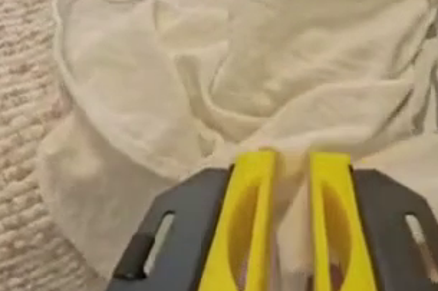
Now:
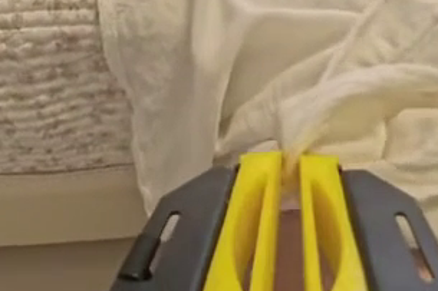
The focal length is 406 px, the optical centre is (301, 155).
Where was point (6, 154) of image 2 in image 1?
out of view
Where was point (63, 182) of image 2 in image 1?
out of view
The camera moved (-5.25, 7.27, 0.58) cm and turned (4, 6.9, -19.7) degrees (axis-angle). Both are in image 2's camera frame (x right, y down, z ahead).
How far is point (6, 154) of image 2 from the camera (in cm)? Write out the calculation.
Match in image 1: out of view, so can't triangulate
Depth ≈ 26.9 cm
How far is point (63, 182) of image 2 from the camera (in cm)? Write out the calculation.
Match in image 1: out of view, so can't triangulate
Depth ≈ 32.4 cm
